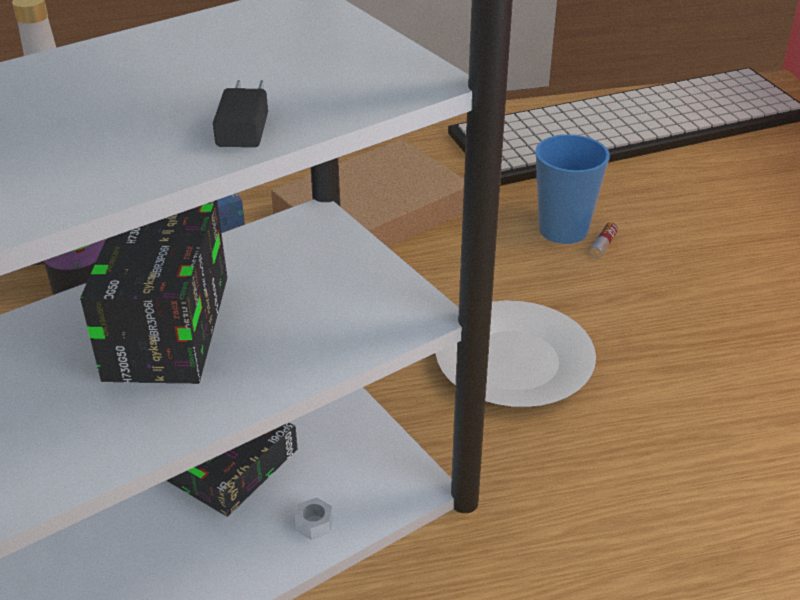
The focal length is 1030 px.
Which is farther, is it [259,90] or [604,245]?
[604,245]

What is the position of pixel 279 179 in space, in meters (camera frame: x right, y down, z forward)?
(-0.137, -0.137, 1.179)

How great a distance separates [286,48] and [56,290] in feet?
1.586

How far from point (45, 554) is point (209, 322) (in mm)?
234

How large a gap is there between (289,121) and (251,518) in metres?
0.350

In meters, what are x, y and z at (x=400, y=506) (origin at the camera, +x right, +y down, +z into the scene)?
(0.000, 0.158, 0.789)

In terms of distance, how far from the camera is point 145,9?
3780 millimetres

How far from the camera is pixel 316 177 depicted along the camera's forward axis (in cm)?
79.3

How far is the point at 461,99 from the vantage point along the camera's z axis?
578mm

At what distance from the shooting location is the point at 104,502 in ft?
1.902

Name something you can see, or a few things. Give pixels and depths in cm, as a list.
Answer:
- nut (315, 526): 75.8 cm
- charger (241, 116): 52.4 cm

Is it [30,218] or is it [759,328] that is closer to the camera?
[30,218]

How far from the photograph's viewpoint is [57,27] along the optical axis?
12.003 feet

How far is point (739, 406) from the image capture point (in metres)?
0.890

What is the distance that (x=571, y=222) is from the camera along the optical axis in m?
1.057

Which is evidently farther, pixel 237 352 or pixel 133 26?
pixel 133 26

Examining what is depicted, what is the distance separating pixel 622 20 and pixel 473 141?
331.2 centimetres

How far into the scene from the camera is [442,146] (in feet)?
4.054
